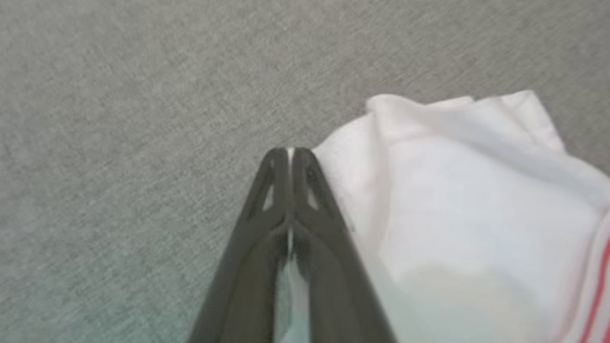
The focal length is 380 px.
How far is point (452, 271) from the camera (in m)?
0.110
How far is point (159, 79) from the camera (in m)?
0.127
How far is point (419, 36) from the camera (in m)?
0.141
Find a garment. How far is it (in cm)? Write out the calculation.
Location: (503, 235)
Edges: (335, 131), (600, 339)
Size in pixels = √((600 - 335)² + (339 - 131)²) = 337 px
Physical size ≈ 9.7 cm
Distance = focal length · physical size / size in pixels = 380 · 9.7 / 337 = 10.9 cm
